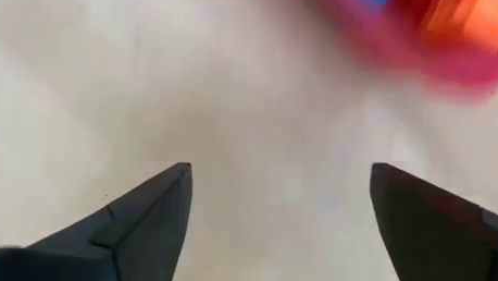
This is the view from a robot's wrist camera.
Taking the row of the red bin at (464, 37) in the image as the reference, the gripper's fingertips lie below it.
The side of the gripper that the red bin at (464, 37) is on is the right.
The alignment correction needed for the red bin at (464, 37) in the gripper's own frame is 8.1 cm to the right and 3.4 cm up.
